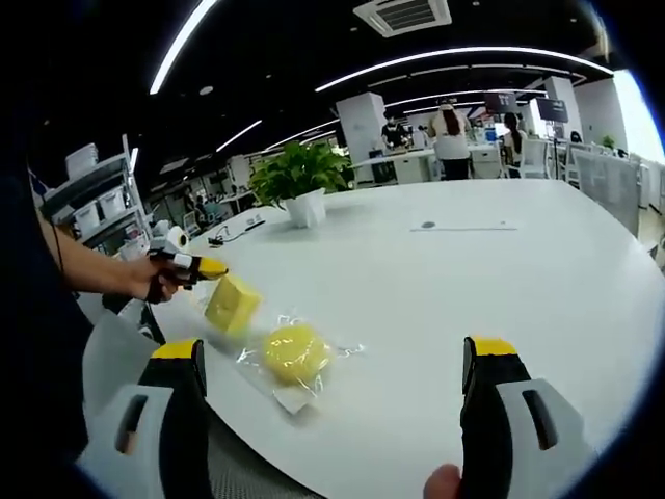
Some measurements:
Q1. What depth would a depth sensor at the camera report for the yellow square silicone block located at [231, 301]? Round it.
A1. 31 centimeters

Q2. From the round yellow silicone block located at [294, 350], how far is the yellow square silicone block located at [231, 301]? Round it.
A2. 14 centimeters

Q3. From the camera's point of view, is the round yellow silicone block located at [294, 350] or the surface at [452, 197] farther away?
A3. The surface at [452, 197]

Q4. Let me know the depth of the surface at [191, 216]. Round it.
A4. 467 centimeters

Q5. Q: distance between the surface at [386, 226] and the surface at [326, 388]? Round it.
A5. 50 centimeters

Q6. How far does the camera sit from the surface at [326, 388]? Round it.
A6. 22 centimeters

